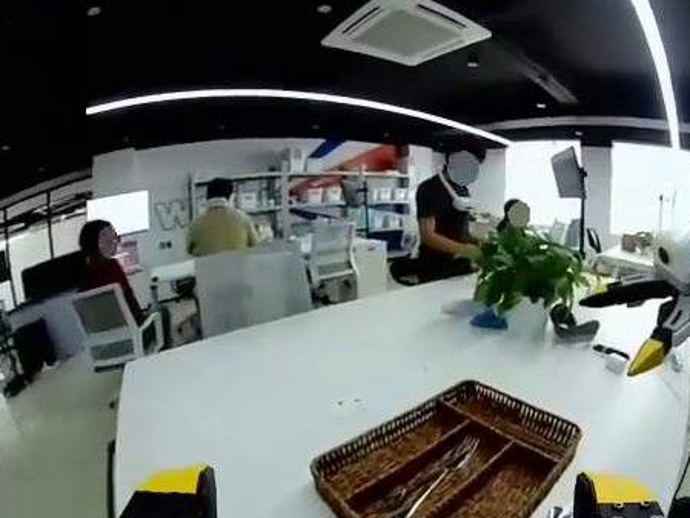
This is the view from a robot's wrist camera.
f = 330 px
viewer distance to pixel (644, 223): 10.4ft
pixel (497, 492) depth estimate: 1.0ft
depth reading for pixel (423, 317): 3.4ft
